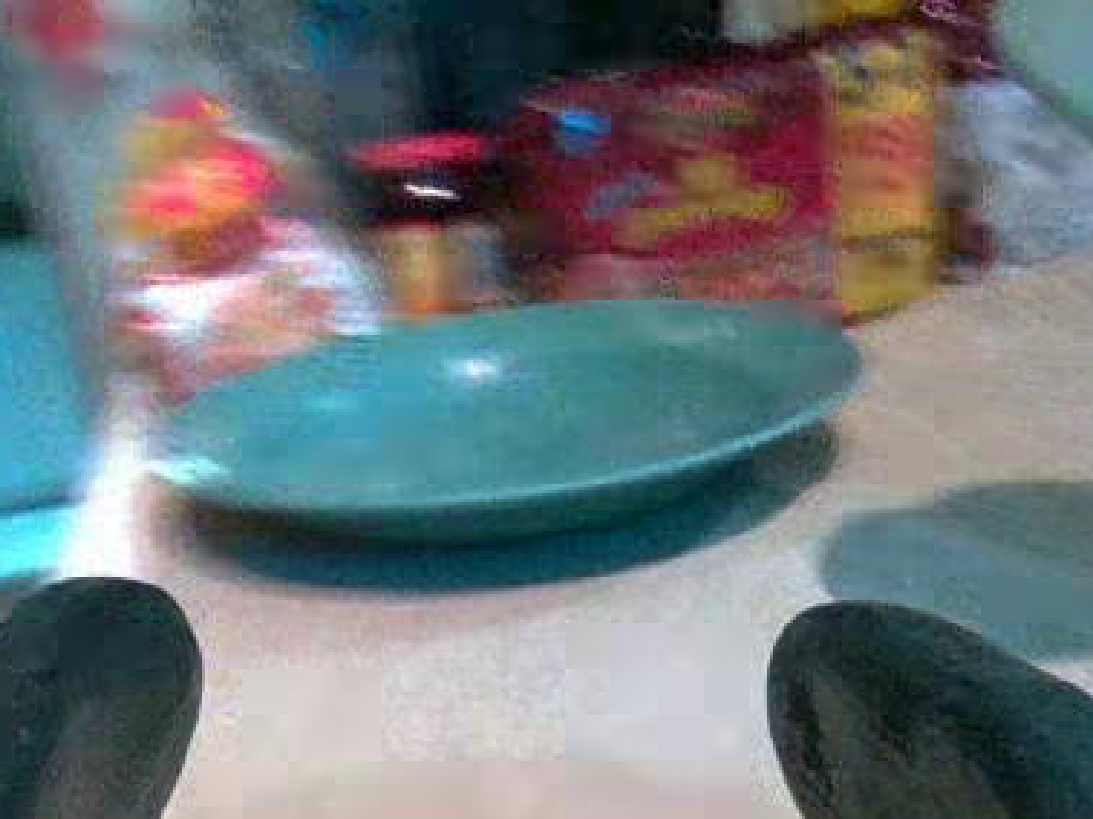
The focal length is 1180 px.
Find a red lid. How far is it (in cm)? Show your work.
Pixel: (442, 148)
Endpoints: (353, 157), (488, 147)
Span in pixels = sqrt((488 - 353)**2 + (157 - 147)**2) = 135 px
Actual span ~ 6.1 cm
Depth = focal length * actual span / span in pixels = 1180 * 6.1 / 135 = 53.3 cm
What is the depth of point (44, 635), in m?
0.085
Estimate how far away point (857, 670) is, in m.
0.090
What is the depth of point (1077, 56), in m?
0.190
